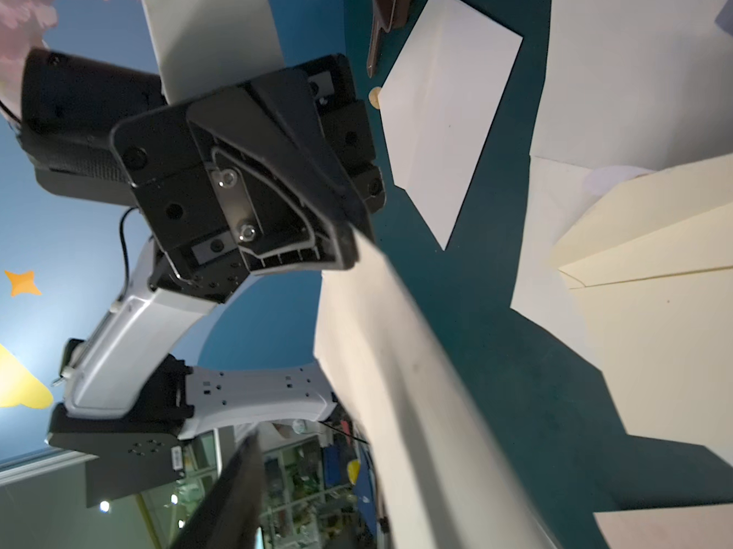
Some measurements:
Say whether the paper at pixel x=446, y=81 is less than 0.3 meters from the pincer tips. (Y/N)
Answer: N
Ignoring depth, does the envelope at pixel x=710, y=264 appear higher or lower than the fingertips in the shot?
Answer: higher
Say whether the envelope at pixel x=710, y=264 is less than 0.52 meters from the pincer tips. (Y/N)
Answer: Y
